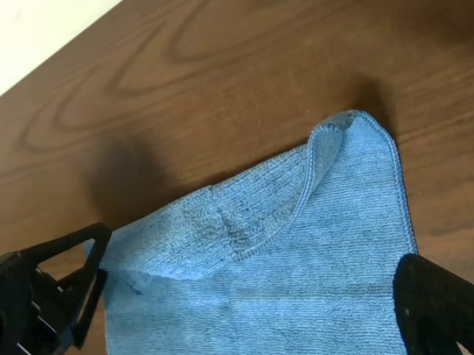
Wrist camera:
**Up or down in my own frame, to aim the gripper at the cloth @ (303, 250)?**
down

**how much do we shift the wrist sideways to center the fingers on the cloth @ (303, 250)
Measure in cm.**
right by 7.1 cm

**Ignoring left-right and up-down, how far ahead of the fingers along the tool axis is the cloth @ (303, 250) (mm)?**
approx. 150 mm

